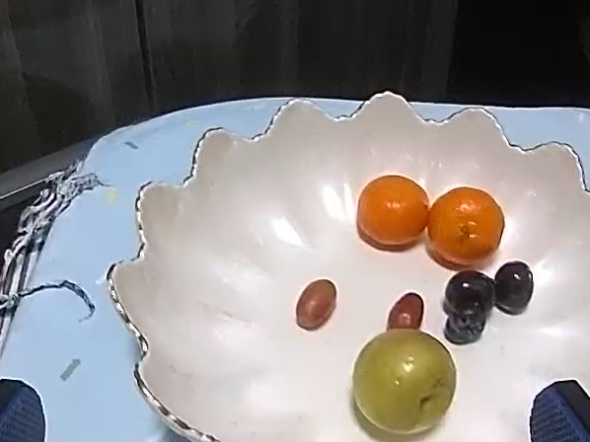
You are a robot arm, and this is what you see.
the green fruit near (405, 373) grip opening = 1.8 inches
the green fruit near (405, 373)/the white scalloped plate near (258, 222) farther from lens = the white scalloped plate
